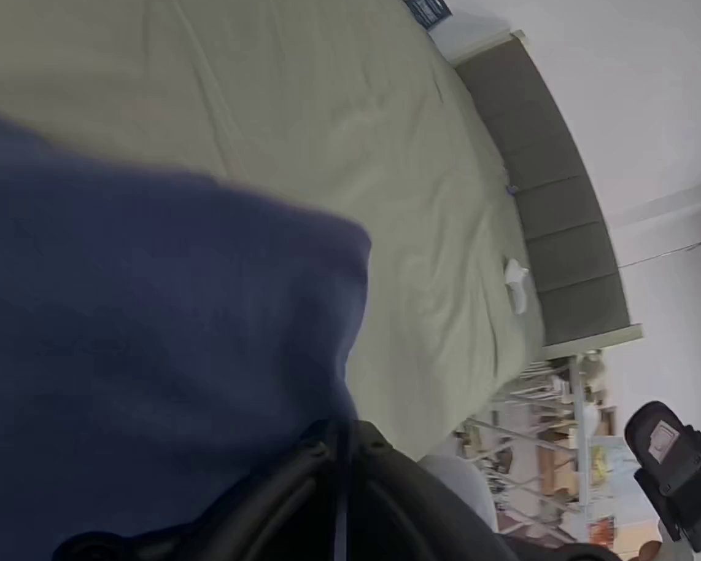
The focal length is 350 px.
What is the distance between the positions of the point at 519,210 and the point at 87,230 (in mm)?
1119

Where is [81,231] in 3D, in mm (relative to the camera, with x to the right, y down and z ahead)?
(-95, -17, 99)

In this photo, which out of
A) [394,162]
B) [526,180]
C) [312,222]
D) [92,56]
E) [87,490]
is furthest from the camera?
[526,180]

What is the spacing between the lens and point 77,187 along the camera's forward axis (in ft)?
0.33

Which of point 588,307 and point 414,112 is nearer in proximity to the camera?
point 414,112

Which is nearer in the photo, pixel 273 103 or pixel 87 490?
pixel 87 490

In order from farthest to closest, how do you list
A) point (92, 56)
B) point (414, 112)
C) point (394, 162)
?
point (414, 112), point (394, 162), point (92, 56)

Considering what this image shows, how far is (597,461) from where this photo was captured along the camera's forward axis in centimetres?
94.4

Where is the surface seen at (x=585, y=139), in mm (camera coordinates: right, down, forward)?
(1539, -919, 1827)

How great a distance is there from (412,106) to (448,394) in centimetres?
41.5

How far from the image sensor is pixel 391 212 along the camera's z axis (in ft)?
1.07

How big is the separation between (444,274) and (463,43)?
127.1 cm

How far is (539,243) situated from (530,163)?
10.64 inches

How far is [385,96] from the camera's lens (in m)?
0.40

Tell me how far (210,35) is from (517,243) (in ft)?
3.03

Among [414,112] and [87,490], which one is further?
[414,112]

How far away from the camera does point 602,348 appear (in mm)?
824

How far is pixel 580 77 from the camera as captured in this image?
1.34 meters

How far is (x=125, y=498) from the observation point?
0.09 metres

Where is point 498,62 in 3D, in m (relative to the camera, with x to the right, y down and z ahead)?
(0.563, -0.824, 1.079)

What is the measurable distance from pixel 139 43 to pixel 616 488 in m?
1.58

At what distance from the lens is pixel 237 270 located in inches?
5.80

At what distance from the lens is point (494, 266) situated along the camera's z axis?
2.198 feet
